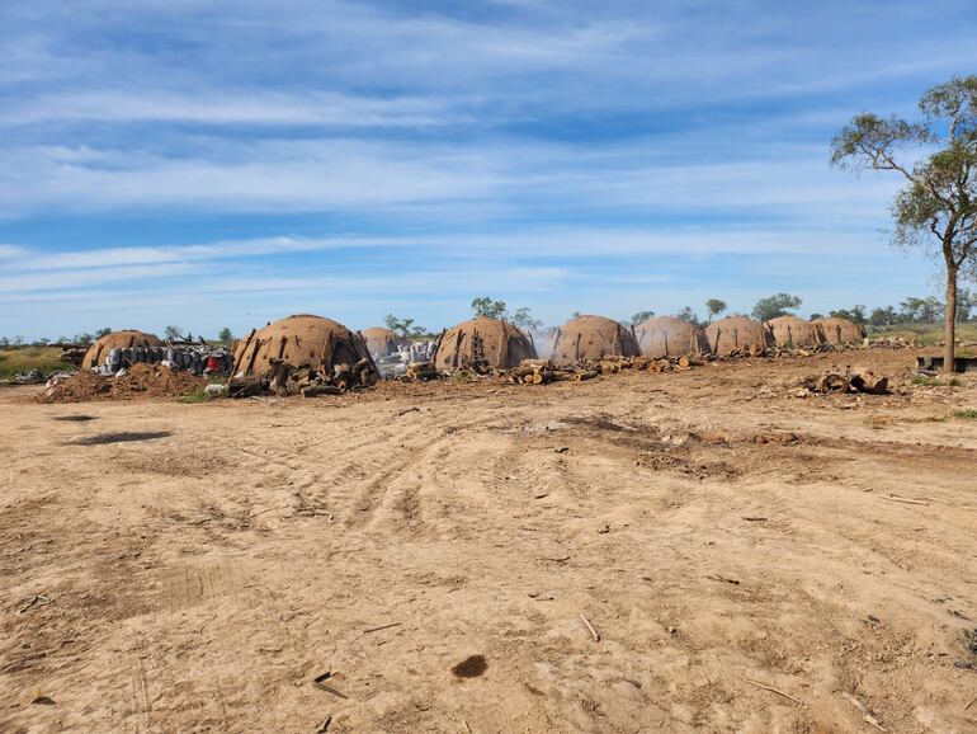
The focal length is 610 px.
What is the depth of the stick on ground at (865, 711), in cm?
292.7
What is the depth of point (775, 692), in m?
3.063
